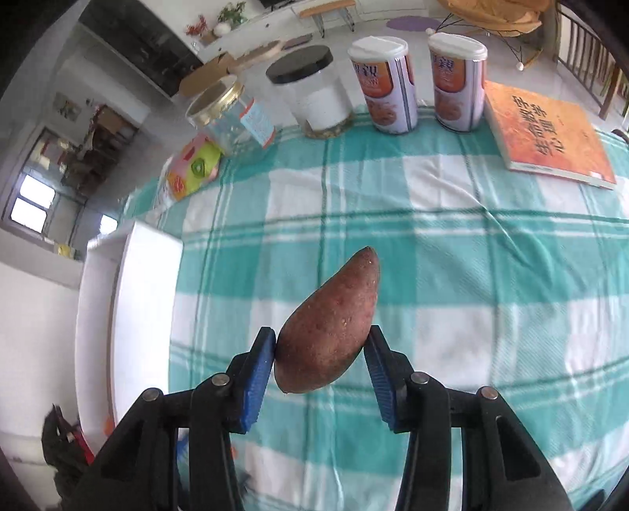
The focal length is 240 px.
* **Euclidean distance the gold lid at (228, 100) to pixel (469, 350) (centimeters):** 38.9
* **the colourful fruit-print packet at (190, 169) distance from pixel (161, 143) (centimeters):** 236.0
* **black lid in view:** yes
